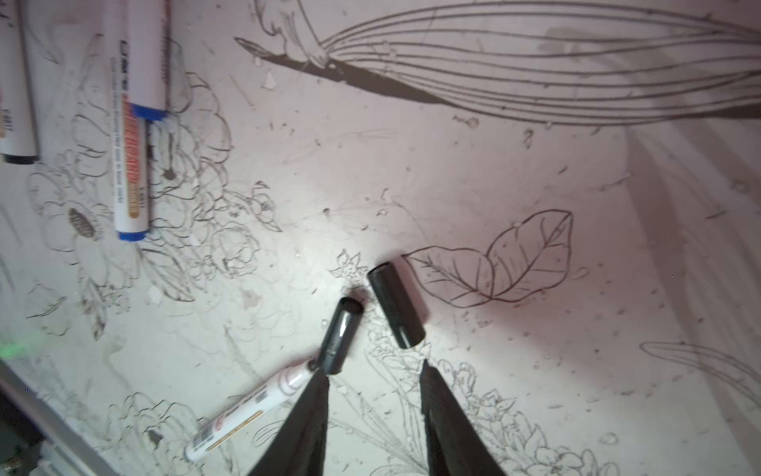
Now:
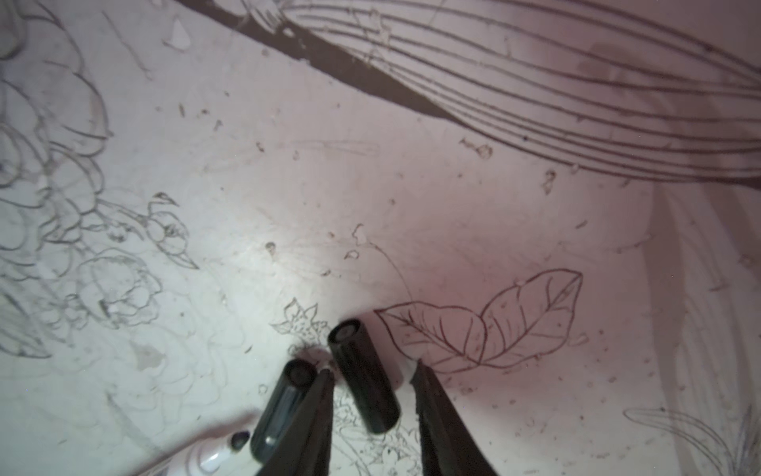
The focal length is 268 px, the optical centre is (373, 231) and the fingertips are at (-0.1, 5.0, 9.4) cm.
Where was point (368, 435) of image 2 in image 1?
[405, 364]
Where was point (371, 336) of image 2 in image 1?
[401, 277]
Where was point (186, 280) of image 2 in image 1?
[274, 240]
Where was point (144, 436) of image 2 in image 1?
[247, 361]
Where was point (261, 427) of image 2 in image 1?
[323, 347]
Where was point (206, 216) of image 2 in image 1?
[285, 193]
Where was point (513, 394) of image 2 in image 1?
[525, 326]
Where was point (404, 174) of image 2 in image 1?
[415, 147]
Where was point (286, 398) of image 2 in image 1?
[341, 321]
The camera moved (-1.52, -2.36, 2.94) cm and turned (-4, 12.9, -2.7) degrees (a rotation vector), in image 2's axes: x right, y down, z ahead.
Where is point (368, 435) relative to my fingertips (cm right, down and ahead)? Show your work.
Match in image 1: (405, 364)
Lens distortion: small
Without the rotation = (405, 364) rotated by (4, -12.9, 2.7) degrees = (339, 341)
Disparity in y = 341 - 435 = -94 px
Pixels from centre = 341 - 231 = 110 px
Depth = (focal length × move down - pixels from centre × move ahead) / disparity = (268 × (-2.36) - 110 × 2.94) / (-94) = (-632.48 - 323.4) / (-94) = -955.88 / (-94) = 10.2 cm
Right of the camera ≈ -0.2 cm
Down from the camera ≈ 7.3 cm
From the fingertips = (right, down, depth) - fingertips = (-0.2, 7.3, 10.2) - (-0.1, 5.0, 9.4) = (-0.1, 2.3, 0.8) cm
Would the fingertips close on that exact spot? no
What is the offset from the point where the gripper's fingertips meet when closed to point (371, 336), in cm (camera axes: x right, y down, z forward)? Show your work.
Match in image 1: (401, 277)
Lens distortion: small
Without the rotation = (401, 277) rotated by (4, -12.9, 2.7) degrees = (339, 258)
Disparity in y = 258 - 336 = -78 px
Pixels from centre = 258 - 231 = 27 px
Depth = (focal length × move down - pixels from centre × move ahead) / disparity = (268 × (-2.36) - 27 × 2.94) / (-78) = (-632.48 - 79.38) / (-78) = -711.86 / (-78) = 9.1 cm
Right of the camera ≈ -0.1 cm
Down from the camera ≈ 3.3 cm
From the fingertips = (right, down, depth) - fingertips = (-0.1, 3.3, 9.1) - (-0.1, 5.0, 9.4) = (0.0, -1.7, -0.3) cm
Would the fingertips close on that exact spot? maybe
